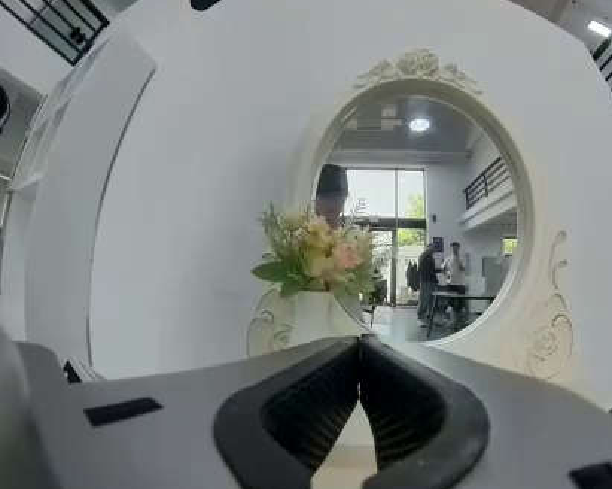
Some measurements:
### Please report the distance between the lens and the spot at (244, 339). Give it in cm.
Roughly 48.0 cm from the viewpoint.

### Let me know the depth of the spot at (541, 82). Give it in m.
Its depth is about 0.293 m.

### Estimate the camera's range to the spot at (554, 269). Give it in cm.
The spot at (554, 269) sits about 26.7 cm away.

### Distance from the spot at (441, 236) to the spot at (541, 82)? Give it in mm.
The distance is about 528 mm.

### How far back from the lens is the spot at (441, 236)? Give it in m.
Close to 0.394 m.

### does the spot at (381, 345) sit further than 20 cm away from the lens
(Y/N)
N.

